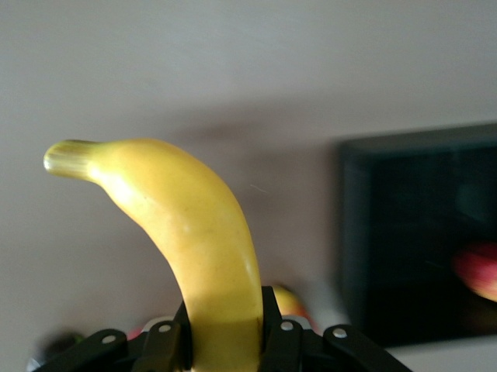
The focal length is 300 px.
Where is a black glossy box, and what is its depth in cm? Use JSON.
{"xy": [420, 190], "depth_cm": 37.8}
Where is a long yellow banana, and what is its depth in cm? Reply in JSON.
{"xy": [187, 209], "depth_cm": 11.5}
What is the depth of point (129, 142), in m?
0.127
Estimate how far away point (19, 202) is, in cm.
35.4
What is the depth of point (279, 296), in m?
0.400
